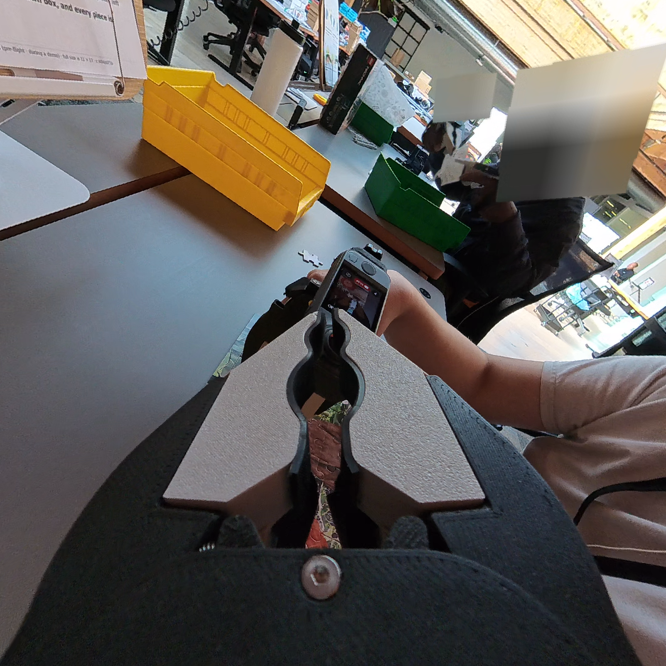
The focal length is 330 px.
range to the surface at (589, 487)	15.0 inches
range to the surface at (117, 350)	12.0 inches
range to the surface at (9, 572)	7.3 inches
range to the surface at (326, 334)	6.2 inches
range to the surface at (422, 323)	14.5 inches
range to the surface at (421, 212)	36.4 inches
distance from camera to the surface at (664, 13)	171.9 inches
